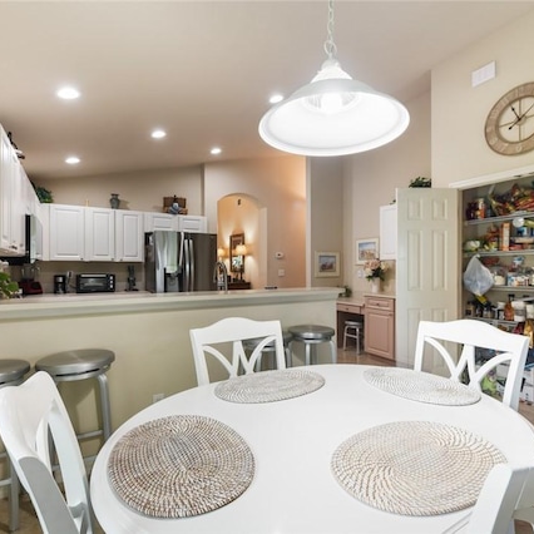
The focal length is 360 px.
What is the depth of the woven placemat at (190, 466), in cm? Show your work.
Opposite edges: (107, 466), (255, 466)
Physical span ≈ 35.4 cm
Span in pixels = 255 − 107 = 148 px
Distance = focal length × physical span / span in pixels = 360 × 35.4 / 148 = 86.1 cm
